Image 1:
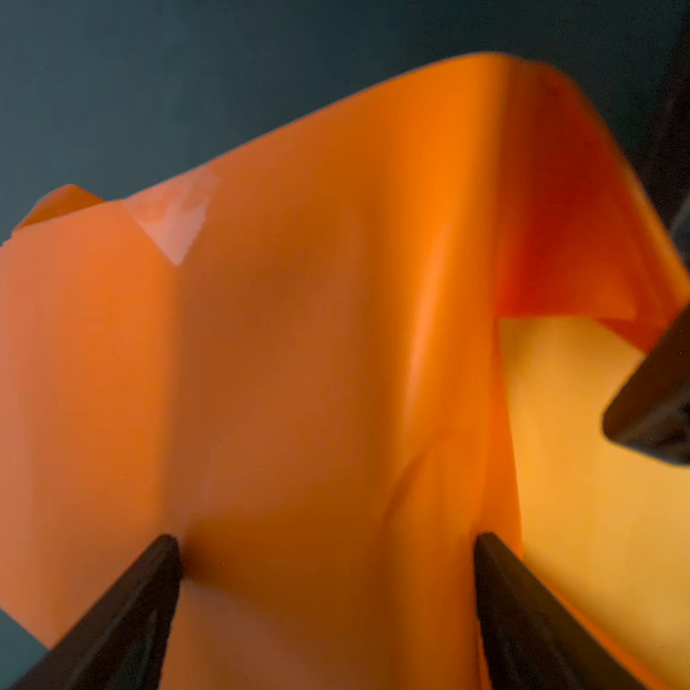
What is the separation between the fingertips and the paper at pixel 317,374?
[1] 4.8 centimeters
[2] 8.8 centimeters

1

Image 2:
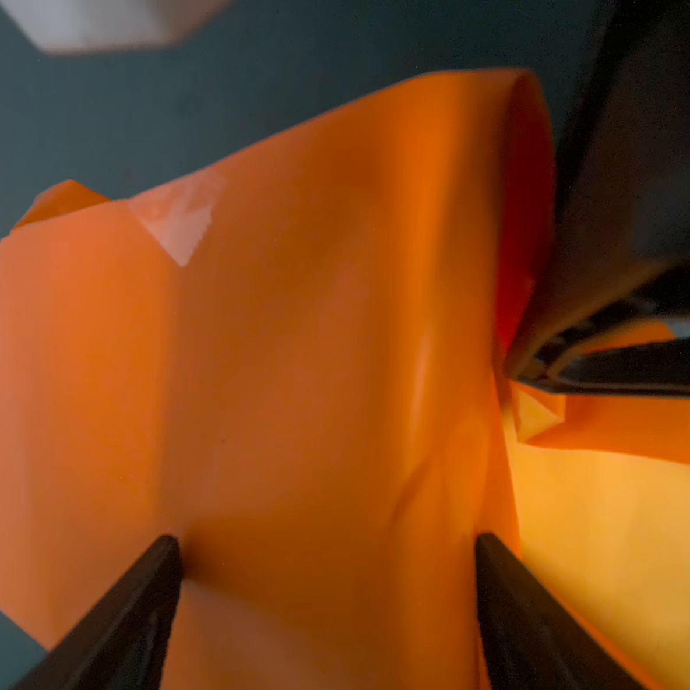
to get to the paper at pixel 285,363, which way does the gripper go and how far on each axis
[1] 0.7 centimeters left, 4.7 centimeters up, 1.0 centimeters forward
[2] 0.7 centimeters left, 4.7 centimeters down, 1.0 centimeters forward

1

